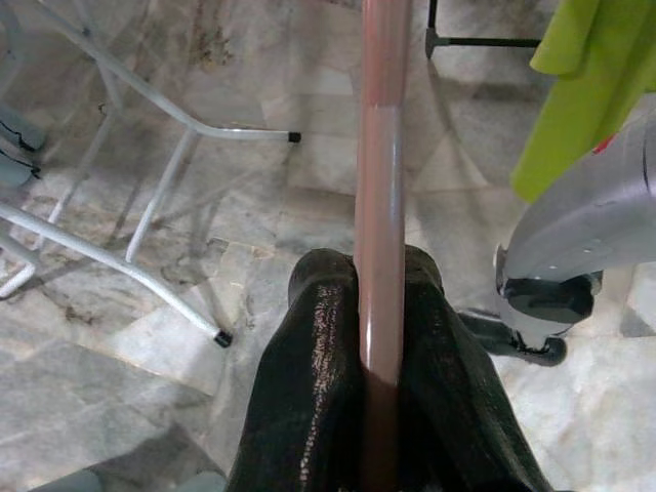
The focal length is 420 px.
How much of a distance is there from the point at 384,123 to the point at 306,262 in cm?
3.2

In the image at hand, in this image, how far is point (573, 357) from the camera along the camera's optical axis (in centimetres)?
71.8

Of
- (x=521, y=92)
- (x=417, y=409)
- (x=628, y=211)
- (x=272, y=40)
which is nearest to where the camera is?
(x=417, y=409)

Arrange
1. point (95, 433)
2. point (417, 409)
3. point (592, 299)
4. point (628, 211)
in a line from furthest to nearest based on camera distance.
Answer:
point (95, 433), point (592, 299), point (628, 211), point (417, 409)

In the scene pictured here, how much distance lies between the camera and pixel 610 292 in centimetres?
75.2

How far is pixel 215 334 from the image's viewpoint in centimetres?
80.9

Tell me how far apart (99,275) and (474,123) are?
918 millimetres

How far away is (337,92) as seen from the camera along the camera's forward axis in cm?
104.4

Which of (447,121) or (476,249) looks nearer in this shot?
(476,249)

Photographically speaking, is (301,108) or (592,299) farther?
(301,108)

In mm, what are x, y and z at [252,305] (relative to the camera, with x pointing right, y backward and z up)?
(-162, -851, -122)

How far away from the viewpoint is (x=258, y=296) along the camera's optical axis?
85.7cm

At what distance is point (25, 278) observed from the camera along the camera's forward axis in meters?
0.898

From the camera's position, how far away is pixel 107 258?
2.425ft

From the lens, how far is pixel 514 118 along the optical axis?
946 millimetres

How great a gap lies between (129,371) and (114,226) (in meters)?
0.348

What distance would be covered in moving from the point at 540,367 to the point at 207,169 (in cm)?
82.2

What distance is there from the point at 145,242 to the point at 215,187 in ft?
0.670

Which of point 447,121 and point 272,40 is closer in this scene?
point 447,121

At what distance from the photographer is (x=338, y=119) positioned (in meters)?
1.008

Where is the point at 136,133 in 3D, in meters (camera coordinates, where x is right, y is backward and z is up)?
(-0.510, -1.084, 0.293)

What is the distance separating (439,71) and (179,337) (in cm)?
86.6

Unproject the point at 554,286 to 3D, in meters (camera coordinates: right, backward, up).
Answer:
(0.213, -0.402, -0.039)
